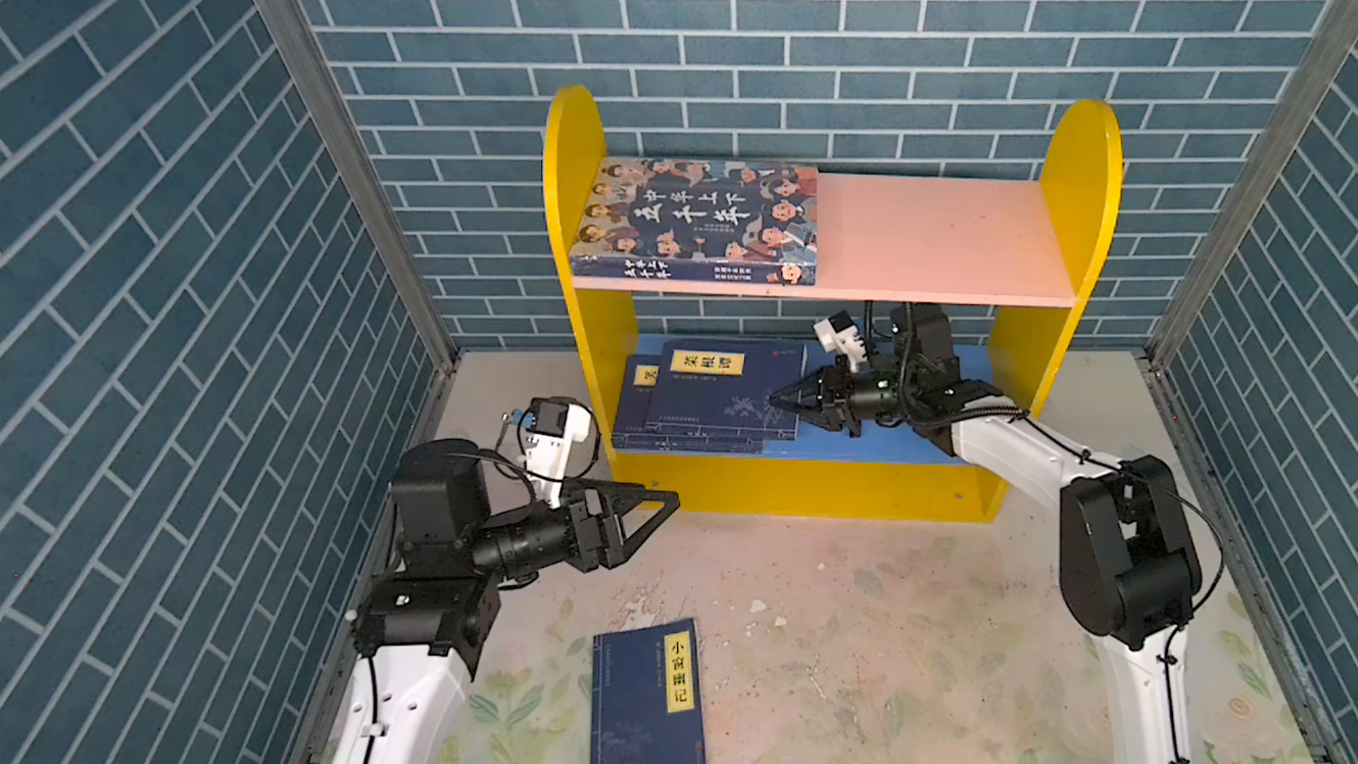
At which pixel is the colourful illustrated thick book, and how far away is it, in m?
(666, 220), 0.759 m
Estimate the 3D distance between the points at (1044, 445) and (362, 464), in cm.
90.2
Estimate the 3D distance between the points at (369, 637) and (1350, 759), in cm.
104.5
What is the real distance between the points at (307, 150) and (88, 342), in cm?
41.9
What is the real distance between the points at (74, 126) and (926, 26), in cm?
82.8
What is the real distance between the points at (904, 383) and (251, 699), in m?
0.784
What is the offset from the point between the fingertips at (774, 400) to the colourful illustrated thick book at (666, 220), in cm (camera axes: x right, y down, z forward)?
-10.9, -17.8, -16.6
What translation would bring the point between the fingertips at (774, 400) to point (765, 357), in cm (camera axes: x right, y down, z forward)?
-1.2, -5.5, 2.5
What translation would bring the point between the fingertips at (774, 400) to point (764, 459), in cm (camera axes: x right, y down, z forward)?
-1.3, 7.2, 0.8
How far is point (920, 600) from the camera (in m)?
0.965
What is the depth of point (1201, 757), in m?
0.839
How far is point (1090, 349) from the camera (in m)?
1.270
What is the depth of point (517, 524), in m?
0.625
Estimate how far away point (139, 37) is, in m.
0.685
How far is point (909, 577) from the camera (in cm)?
98.3
